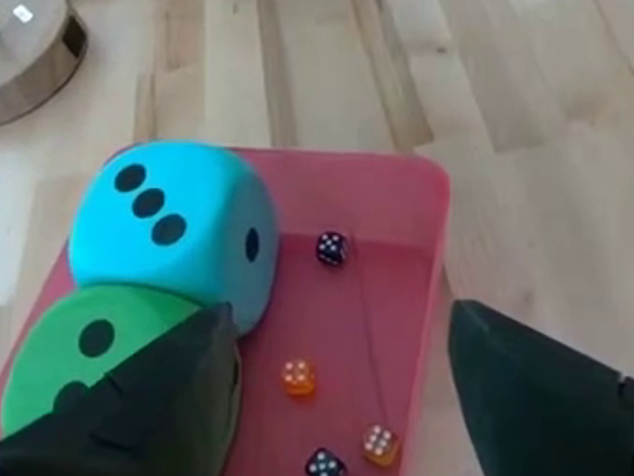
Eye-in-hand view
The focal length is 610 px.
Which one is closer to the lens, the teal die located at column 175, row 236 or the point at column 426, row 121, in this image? The teal die located at column 175, row 236
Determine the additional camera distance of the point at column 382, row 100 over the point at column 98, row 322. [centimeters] 13.6 cm
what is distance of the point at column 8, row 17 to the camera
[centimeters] 49.1 cm
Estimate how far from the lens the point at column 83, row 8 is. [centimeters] 52.9 cm
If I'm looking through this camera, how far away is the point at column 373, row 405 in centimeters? 29.4 cm
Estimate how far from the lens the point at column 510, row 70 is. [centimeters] 38.0 cm
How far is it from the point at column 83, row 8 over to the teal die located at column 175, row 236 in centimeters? 36.1 cm
